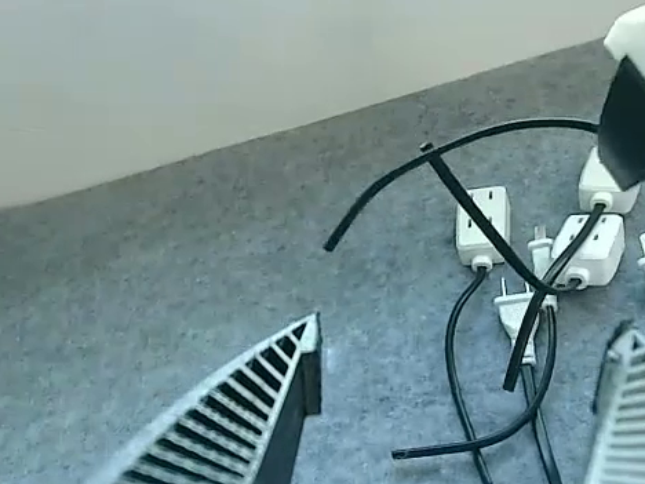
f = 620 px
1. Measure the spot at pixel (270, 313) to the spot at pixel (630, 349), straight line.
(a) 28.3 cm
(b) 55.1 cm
(a) 28.3 cm
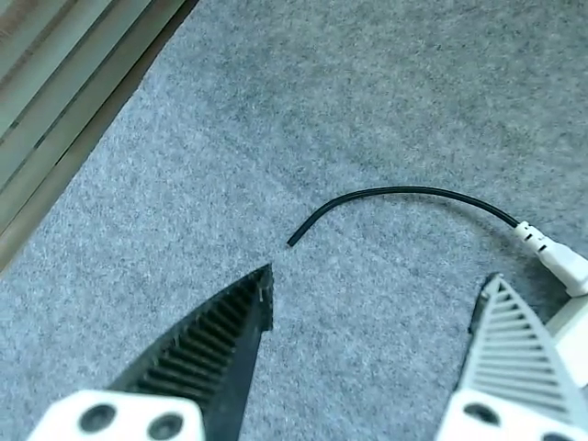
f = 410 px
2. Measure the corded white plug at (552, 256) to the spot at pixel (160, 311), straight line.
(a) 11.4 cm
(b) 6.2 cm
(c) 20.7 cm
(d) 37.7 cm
(c) 20.7 cm
